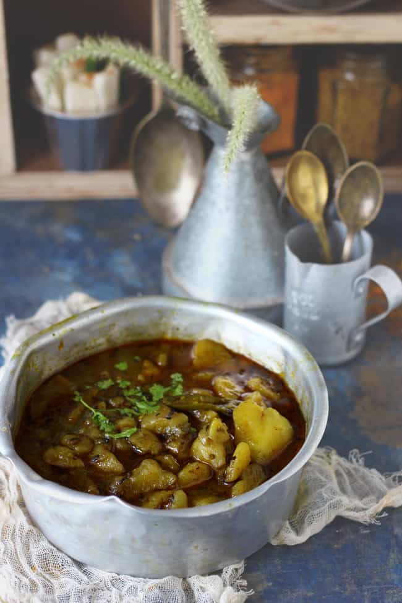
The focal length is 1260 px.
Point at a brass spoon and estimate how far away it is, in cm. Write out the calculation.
Position in the image: (310, 193)
Edge pixels: (299, 151), (327, 262)
Span in the image = √((327 − 299)² + (262 − 151)²) = 114 px
Actual span ≈ 9.5 cm
Depth = focal length × actual span ÷ span in the image = 1260 × 9.5 ÷ 114 = 105.0 cm
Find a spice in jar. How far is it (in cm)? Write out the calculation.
Position in the image: (269, 86)
Edge pixels: (253, 46), (294, 146)
Span in the image = √((294 − 253)² + (146 − 46)²) = 108 px
Actual span ≈ 10.1 cm
Depth = focal length × actual span ÷ span in the image = 1260 × 10.1 ÷ 108 = 117.8 cm
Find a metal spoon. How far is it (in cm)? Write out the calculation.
Position in the image: (166, 166)
Edge pixels: (162, 105), (171, 226)
Span in the image = √((171 − 162)² + (226 − 105)²) = 121 px
Actual span ≈ 11.3 cm
Depth = focal length × actual span ÷ span in the image = 1260 × 11.3 ÷ 121 = 117.7 cm
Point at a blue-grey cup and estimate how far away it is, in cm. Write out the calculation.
Position in the image: (83, 136)
Edge pixels: (47, 133), (117, 137)
Span in the image = √((117 − 47)² + (137 − 133)²) = 70 px
Actual span ≈ 6.8 cm
Depth = focal length × actual span ÷ span in the image = 1260 × 6.8 ÷ 70 = 122.4 cm
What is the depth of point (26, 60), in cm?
128.0
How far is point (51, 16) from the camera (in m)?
1.283
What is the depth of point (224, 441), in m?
0.885
